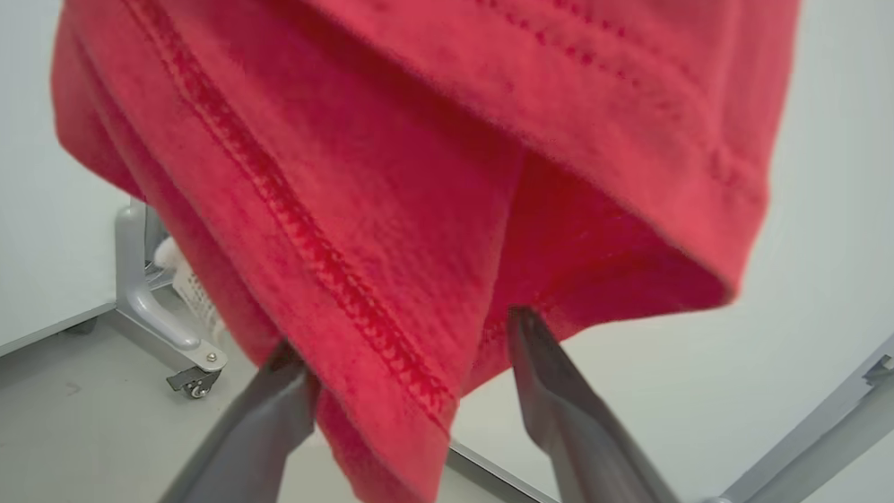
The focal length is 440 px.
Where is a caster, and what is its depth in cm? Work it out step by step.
Position in the image: (193, 381)
Opposite edges: (167, 379), (211, 384)
Size in pixels = √((211 − 167)² + (384 − 379)²) = 44 px
Physical size ≈ 6.5 cm
Depth = focal length × physical size / size in pixels = 440 × 6.5 / 44 = 65.0 cm
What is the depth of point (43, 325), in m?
0.612
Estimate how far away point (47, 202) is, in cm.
53.4
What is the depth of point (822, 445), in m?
0.517
